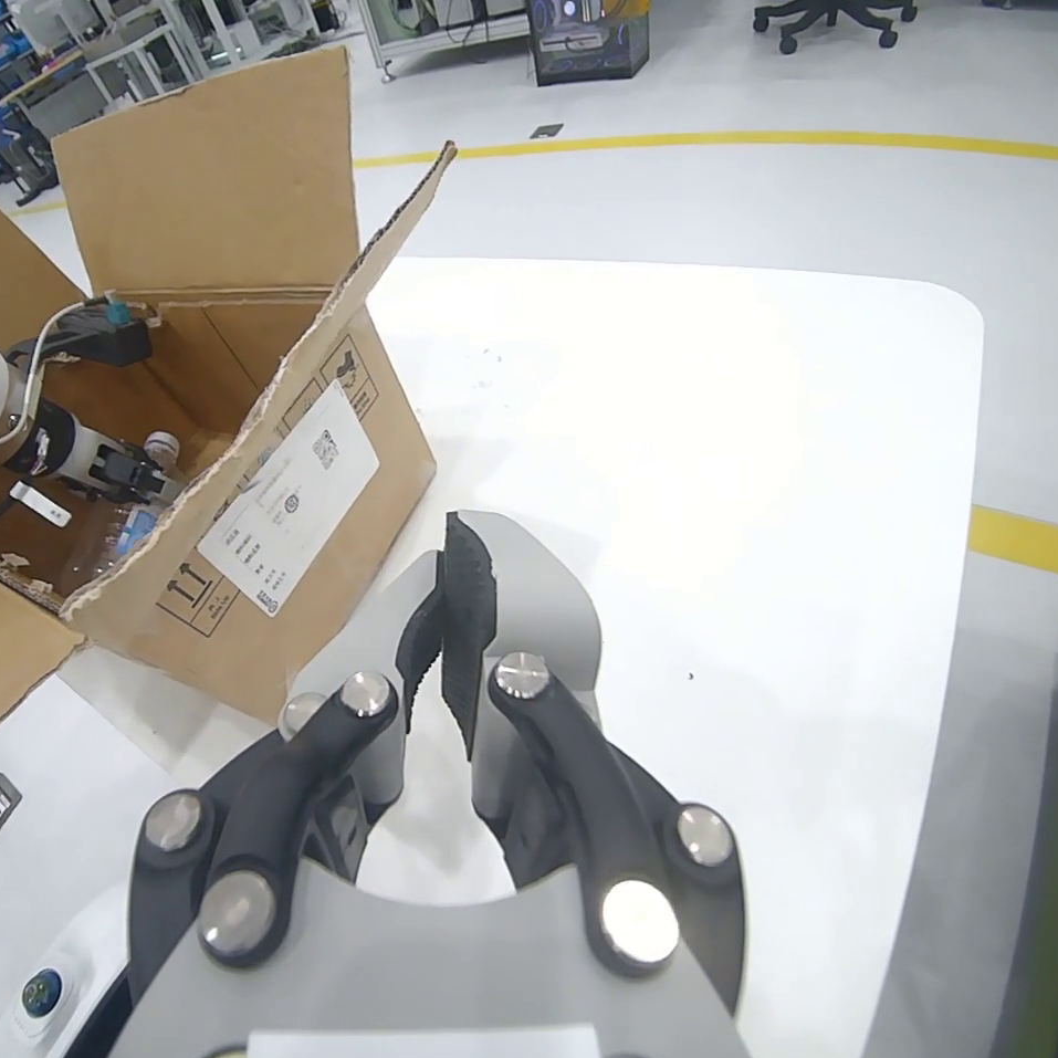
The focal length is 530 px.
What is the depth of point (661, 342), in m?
0.443
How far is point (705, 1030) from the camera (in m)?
0.048
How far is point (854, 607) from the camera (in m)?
0.293
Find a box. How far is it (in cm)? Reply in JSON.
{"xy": [211, 199], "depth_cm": 32.7}
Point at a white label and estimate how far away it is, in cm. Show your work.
Location: (275, 527)
Edge pixels: (233, 583), (361, 424)
Apparent size = √((361 − 233)² + (583 − 424)²) = 204 px
Physical size ≈ 11.8 cm
Depth = focal length × physical size / apparent size = 530 × 11.8 / 204 = 30.7 cm
